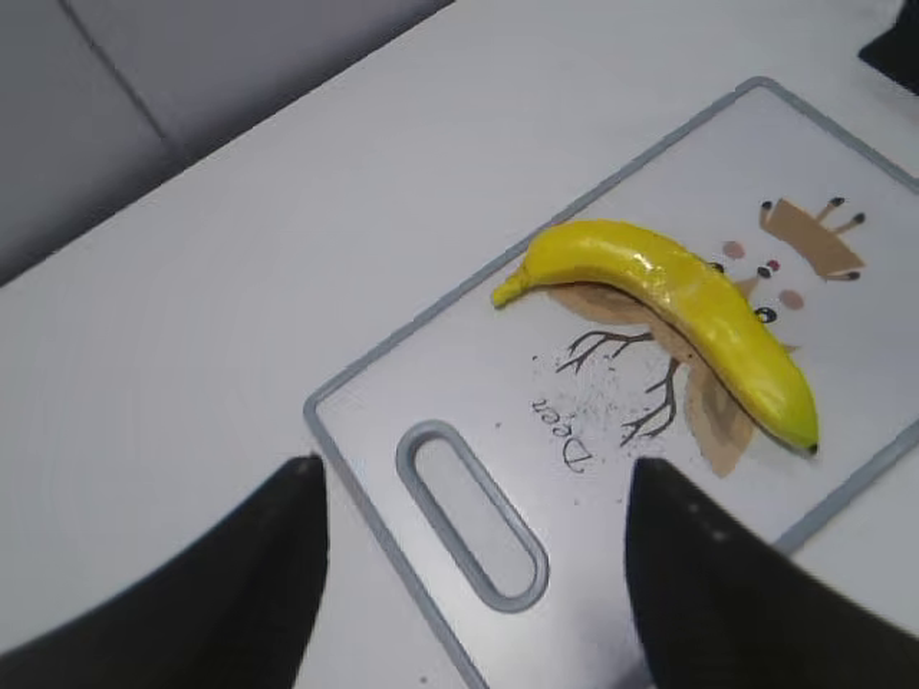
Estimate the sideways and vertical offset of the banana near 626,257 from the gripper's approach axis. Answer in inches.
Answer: right 3.4 inches, down 1.2 inches
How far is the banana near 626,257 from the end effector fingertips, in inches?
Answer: 11.5 inches
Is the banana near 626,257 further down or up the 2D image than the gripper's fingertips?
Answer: up
